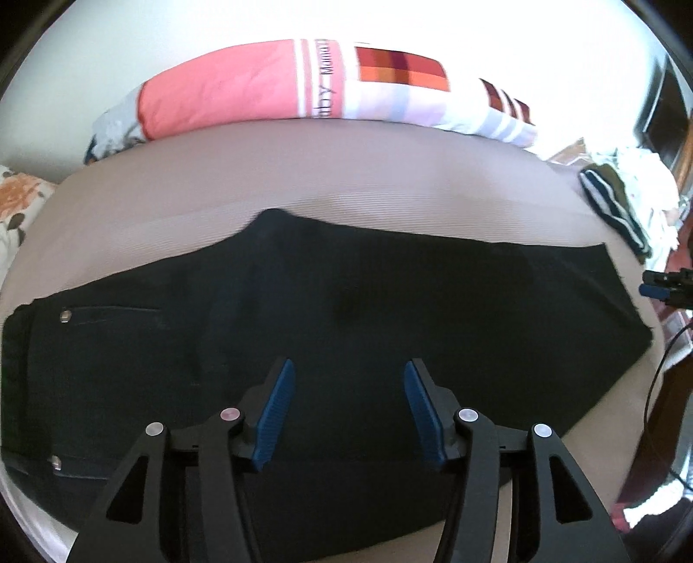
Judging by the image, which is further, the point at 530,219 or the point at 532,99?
the point at 532,99

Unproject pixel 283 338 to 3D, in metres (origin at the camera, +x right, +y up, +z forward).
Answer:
(-0.039, -0.028, 0.159)

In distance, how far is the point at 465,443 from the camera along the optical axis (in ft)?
0.215

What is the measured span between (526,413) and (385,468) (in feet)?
0.357

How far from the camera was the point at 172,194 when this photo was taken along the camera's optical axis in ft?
0.805

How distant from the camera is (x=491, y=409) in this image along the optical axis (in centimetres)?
14.5

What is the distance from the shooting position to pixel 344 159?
0.311 meters

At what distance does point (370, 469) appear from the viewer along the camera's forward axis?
0.120 metres

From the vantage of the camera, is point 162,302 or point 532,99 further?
point 532,99

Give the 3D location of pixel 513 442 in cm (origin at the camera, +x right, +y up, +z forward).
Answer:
(5.3, -4.8, 6.3)

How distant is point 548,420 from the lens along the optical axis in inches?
5.49

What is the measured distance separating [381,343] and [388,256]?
0.075m

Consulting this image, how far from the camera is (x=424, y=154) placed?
35.5cm

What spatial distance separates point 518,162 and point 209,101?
614 mm

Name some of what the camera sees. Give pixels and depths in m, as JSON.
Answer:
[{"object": "bed", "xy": [390, 173], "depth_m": 0.303}, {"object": "pillow", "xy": [303, 82], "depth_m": 0.323}]

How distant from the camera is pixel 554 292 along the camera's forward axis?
0.708ft

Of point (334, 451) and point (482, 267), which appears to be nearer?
point (334, 451)

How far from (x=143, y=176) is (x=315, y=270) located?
311 millimetres
